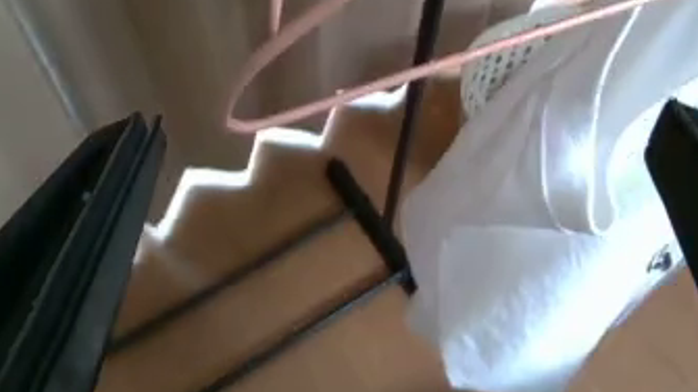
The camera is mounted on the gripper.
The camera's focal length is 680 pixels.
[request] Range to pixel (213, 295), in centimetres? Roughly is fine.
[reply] 128 cm.
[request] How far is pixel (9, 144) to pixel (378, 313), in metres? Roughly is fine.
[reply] 0.69 m.
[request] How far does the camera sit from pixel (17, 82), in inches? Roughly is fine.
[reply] 33 in.
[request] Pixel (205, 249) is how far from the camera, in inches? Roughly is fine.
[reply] 52 in.
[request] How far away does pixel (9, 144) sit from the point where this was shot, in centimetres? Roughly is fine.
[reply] 91 cm.
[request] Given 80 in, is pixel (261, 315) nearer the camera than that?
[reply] Yes.
